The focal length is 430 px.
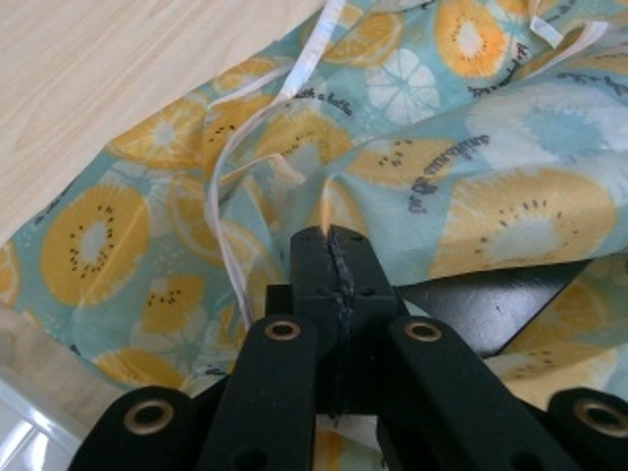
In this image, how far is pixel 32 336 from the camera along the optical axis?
0.162 m

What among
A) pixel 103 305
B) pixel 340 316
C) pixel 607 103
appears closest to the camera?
pixel 340 316

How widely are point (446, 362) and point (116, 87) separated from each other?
0.204 meters

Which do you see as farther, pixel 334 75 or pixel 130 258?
pixel 334 75

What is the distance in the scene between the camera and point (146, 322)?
16.4 centimetres

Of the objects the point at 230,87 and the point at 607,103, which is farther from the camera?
the point at 230,87

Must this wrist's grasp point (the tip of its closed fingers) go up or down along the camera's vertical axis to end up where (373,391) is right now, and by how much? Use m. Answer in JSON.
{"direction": "down", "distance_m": 0.023}

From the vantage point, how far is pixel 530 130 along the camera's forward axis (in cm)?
13.6

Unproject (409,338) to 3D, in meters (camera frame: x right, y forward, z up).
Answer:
(0.016, 0.072, -0.017)

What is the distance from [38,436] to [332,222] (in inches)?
5.28

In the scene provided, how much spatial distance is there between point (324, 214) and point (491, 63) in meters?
0.157

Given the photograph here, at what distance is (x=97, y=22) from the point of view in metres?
0.216

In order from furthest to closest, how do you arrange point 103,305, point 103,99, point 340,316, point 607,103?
point 103,99 → point 103,305 → point 607,103 → point 340,316

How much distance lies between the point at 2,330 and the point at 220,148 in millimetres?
113

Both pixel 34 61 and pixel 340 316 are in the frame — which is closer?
pixel 340 316

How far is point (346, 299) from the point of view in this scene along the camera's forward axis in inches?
3.26

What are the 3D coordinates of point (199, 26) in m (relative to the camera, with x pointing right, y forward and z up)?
(-0.061, 0.222, 0.111)

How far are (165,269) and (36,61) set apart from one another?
13.3 centimetres

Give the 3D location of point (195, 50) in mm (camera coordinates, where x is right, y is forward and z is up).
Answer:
(-62, 217, 96)

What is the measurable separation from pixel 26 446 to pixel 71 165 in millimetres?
116

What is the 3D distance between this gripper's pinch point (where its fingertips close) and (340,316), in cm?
3.4

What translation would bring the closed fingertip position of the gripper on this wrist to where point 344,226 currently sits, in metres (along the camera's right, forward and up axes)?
(0.006, 0.005, 0.010)

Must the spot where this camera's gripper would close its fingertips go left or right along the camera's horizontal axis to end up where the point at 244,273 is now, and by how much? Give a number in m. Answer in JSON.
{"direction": "left", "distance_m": 0.025}

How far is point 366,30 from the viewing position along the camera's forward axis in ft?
0.706

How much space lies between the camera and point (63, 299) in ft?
0.537

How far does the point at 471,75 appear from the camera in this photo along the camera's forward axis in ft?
0.709

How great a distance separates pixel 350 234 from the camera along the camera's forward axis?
0.358ft
